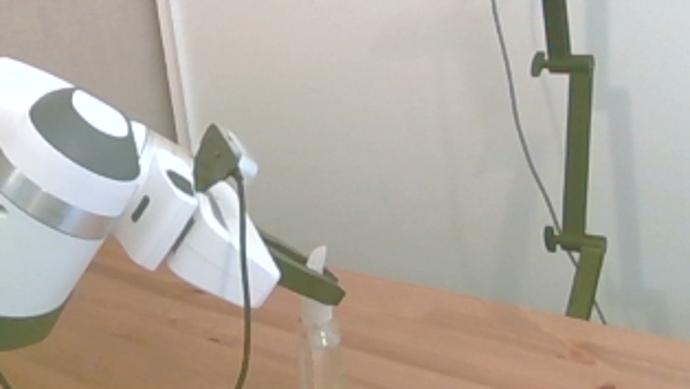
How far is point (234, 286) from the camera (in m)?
0.632
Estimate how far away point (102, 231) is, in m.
0.583
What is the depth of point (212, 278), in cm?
62.9
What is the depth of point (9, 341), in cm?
57.7
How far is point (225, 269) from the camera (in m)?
0.628
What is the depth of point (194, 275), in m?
0.629
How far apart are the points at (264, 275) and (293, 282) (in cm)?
10.2
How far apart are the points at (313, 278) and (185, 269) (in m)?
0.148
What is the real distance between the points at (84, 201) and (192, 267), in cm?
11.0
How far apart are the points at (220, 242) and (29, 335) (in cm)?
14.6
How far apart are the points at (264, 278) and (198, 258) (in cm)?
5.1
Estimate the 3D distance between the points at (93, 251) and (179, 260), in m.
0.071
